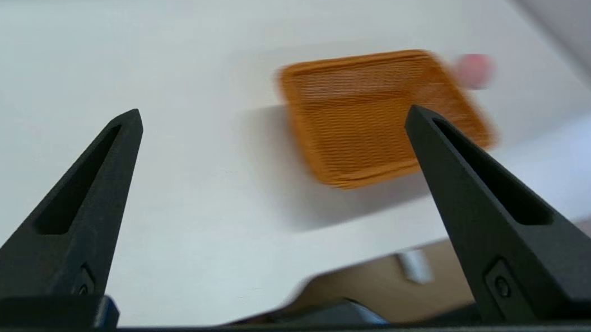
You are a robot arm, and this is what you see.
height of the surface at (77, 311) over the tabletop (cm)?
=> Its height is 38.4 cm.
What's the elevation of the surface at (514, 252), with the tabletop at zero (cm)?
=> Its height is 38.7 cm.
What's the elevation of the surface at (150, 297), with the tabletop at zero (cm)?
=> Its height is 0.0 cm.
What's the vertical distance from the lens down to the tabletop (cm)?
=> The camera is at 45.2 cm.
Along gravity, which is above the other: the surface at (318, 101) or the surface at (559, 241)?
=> It's the surface at (559, 241).
